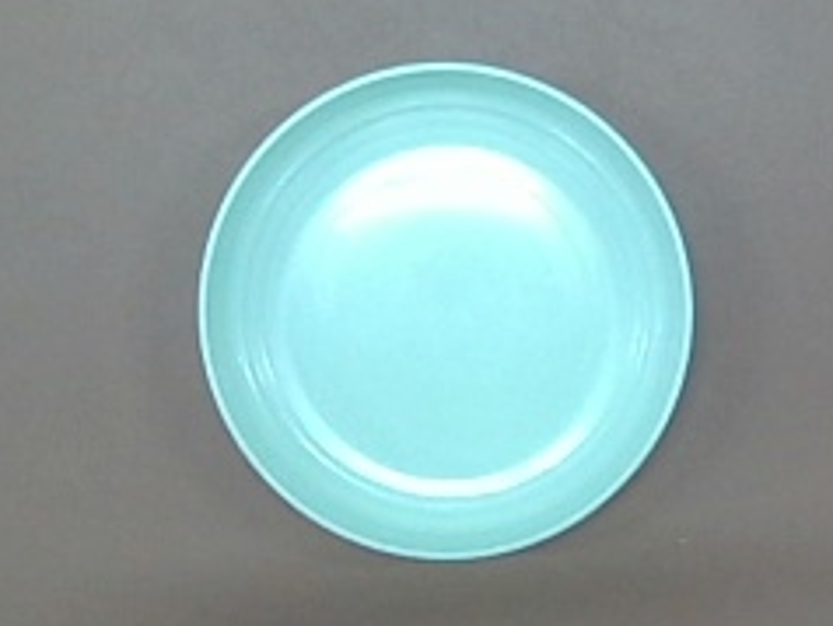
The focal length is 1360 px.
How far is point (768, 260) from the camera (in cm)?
56.3
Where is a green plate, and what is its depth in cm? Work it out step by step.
Position in the image: (446, 313)
Edge pixels: (269, 136), (620, 487)
Size in pixels = √((620 − 269)² + (487 − 136)²) = 496 px
Actual size ≈ 19.8 cm
Depth = focal length × actual size / size in pixels = 1360 × 19.8 / 496 = 54.3 cm
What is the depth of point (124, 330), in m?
0.570
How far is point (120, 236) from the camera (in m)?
0.564
